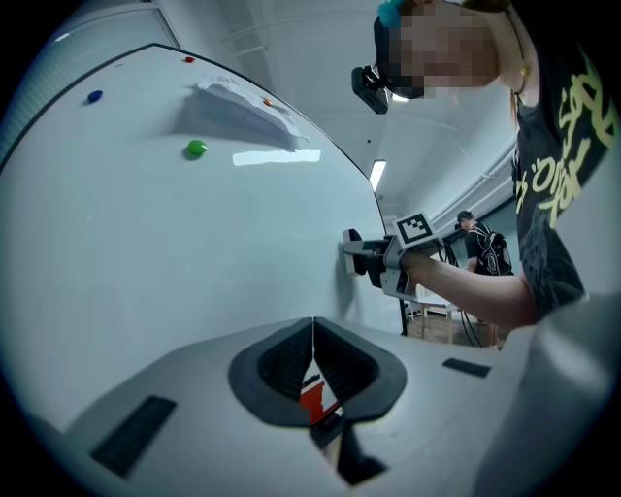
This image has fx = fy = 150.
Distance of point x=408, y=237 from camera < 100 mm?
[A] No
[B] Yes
[A] No
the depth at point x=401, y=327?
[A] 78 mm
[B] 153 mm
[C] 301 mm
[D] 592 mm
[D] 592 mm
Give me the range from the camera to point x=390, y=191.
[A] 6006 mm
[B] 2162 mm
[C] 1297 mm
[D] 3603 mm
[D] 3603 mm
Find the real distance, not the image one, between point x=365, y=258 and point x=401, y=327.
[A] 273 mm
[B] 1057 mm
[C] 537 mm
[C] 537 mm
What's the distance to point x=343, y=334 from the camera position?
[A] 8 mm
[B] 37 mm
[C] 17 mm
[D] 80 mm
[D] 80 mm
